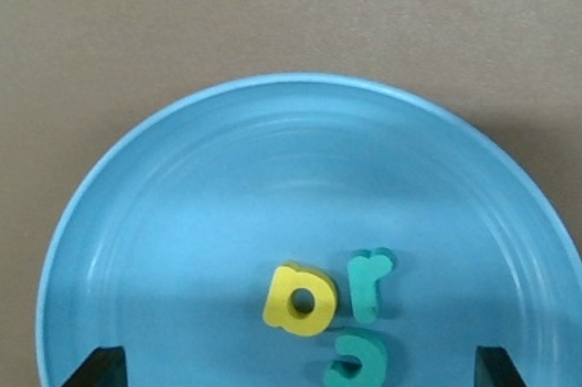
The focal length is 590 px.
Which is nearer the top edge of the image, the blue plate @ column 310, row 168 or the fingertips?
the blue plate @ column 310, row 168
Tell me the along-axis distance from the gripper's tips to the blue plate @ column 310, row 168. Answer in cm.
5.7 cm
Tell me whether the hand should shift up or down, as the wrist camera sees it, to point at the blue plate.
up
